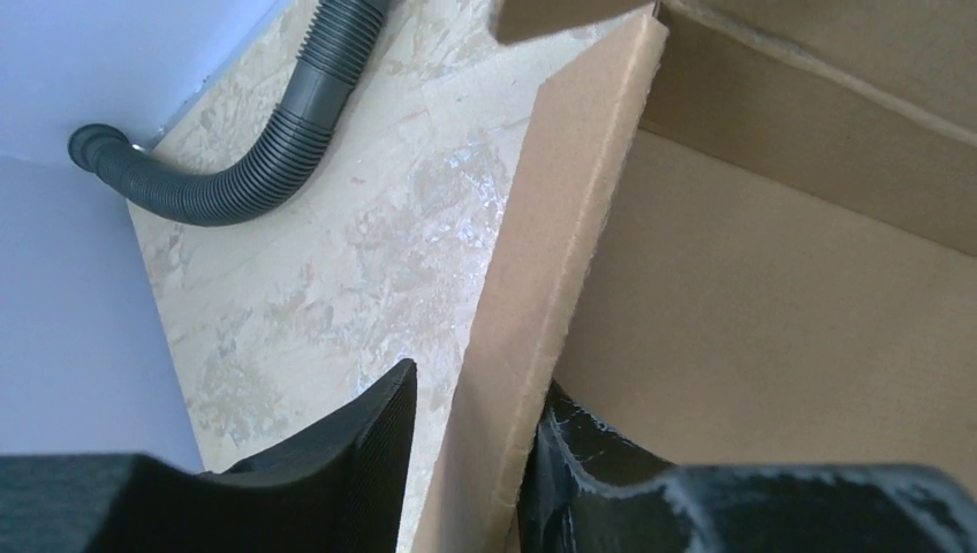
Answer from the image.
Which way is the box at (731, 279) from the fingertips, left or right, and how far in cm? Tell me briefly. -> Should be 9.5cm to the right.
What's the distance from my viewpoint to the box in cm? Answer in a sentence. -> Its depth is about 18.2cm.
